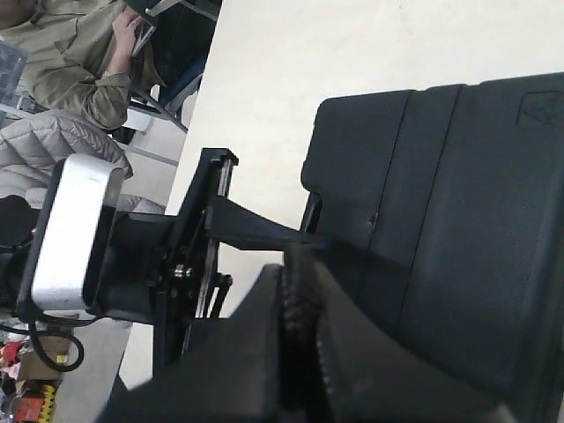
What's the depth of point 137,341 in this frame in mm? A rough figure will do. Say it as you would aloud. Six hundred seventy-three millimetres
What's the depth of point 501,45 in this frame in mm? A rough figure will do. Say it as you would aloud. Three hundred twenty-nine millimetres
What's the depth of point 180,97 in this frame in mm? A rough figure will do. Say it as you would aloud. One thousand four hundred sixty-three millimetres
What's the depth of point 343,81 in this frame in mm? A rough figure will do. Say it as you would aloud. Four hundred fifty-seven millimetres
